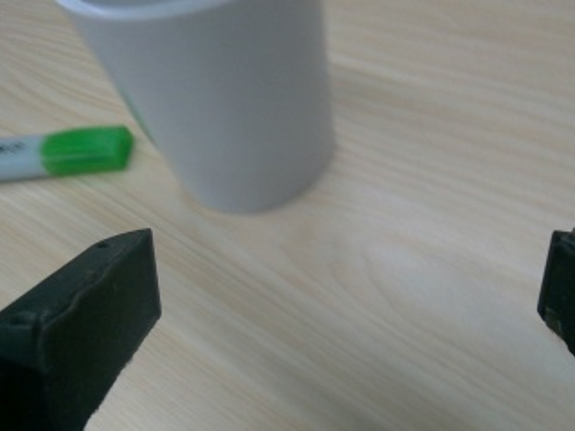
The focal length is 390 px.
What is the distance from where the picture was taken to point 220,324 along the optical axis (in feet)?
0.51

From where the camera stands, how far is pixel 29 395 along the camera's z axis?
5.7 cm

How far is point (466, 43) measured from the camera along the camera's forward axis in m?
0.22

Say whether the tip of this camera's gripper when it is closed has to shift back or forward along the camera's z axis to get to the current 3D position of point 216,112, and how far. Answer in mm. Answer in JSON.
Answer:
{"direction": "forward", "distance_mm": 18}

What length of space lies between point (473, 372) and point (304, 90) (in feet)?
0.38

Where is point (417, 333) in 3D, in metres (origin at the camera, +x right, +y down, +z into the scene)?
(0.047, 0.043, 0.139)

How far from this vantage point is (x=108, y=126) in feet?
0.69

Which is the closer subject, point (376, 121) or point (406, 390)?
point (406, 390)

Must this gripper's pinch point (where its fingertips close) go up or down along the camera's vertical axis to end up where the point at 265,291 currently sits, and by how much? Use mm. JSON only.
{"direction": "down", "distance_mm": 24}

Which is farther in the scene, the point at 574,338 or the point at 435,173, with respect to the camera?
the point at 435,173

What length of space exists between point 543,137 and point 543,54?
0.209ft

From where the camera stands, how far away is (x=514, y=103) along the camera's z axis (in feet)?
0.62

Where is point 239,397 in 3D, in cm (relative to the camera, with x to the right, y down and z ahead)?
(-1.6, 6.4, 13.8)

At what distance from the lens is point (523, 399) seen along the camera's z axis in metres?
0.12

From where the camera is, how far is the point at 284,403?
134mm

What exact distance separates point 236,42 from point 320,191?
83mm

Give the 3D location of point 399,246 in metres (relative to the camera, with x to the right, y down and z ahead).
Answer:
(0.046, 0.013, 0.158)

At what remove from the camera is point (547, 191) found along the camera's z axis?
160 millimetres

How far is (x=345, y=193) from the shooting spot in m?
0.18

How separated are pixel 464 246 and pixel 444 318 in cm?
3.2

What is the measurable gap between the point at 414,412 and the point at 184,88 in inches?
5.00

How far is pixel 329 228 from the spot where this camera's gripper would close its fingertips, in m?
0.06

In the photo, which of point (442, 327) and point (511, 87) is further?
point (511, 87)

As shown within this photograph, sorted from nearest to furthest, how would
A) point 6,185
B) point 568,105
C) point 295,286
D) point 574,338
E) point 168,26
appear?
point 574,338 < point 168,26 < point 295,286 < point 568,105 < point 6,185

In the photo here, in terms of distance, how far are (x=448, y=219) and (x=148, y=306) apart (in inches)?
4.96

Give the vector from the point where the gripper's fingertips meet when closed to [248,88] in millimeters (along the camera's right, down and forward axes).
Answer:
(-28, -47, 14)

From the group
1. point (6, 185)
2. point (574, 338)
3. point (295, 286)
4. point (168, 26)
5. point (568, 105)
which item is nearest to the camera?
point (574, 338)
